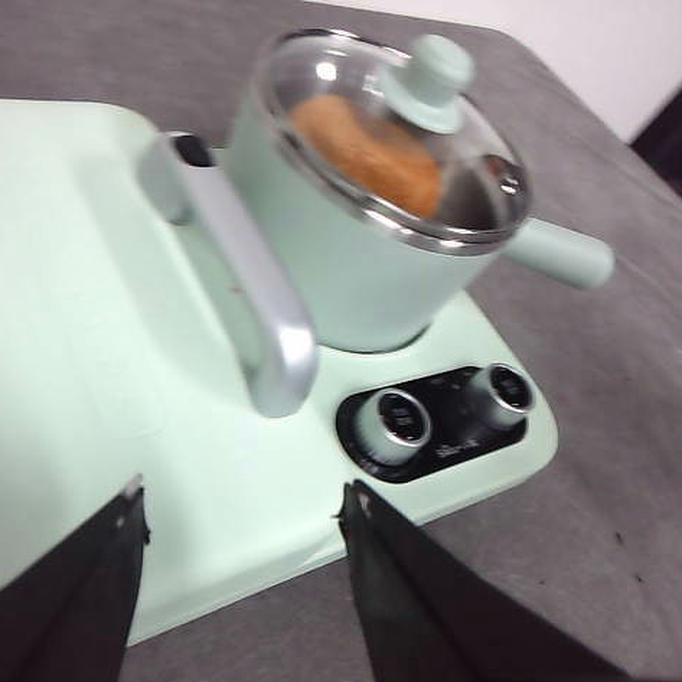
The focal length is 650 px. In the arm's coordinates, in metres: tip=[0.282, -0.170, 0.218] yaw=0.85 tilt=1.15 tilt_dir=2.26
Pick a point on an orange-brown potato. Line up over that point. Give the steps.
Orange-brown potato: at (368, 149)
Going straight down, the gripper lands at: (133, 678)
Gap right in the picture ≈ 0.079 m
Gap up in the picture ≈ 0.239 m
Picture right, in the arm's axes = (cos(yaw), sin(yaw)) = (cos(0.85), sin(0.85)) = (0.660, 0.751)
Picture up, in the arm's axes = (-sin(yaw), cos(yaw)) = (-0.751, 0.660)
Move = gap right × picture right + gap up × picture up = 0.079 × (0.660, 0.751) + 0.239 × (-0.751, 0.660) = (-0.127, 0.217) m
Goal = tip + move = (0.282, -0.170) + (-0.127, 0.217) = (0.155, 0.047) m
Length of the move = √((-0.127)² + 0.217²) = 0.251 m
Lined up to begin with (within 0.02 m)? 0.251 ≥ 0.02, so no
